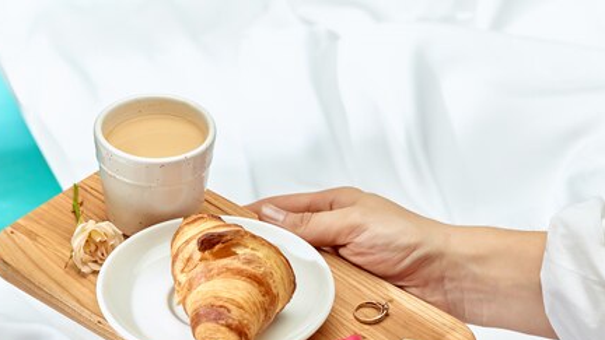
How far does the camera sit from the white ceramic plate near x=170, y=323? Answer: 1.164 m
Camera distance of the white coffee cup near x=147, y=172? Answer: 1.186 m
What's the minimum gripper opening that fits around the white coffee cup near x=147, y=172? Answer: 0.074 m
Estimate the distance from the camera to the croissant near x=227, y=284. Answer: 1.116 m
